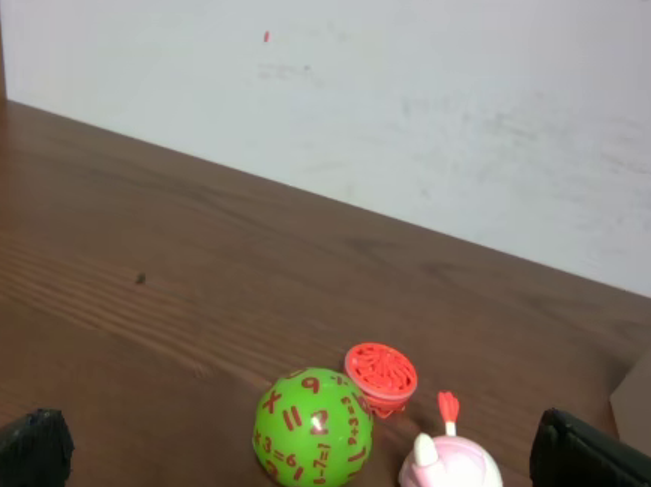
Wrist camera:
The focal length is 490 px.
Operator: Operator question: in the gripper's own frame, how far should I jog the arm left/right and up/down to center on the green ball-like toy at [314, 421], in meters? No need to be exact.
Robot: right by 0.01 m / down by 0.10 m
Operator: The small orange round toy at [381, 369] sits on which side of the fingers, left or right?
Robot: right
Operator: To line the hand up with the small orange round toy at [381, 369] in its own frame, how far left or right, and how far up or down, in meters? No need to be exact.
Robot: right by 0.06 m / down by 0.14 m
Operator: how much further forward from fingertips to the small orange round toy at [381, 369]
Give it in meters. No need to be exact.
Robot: 0.20 m
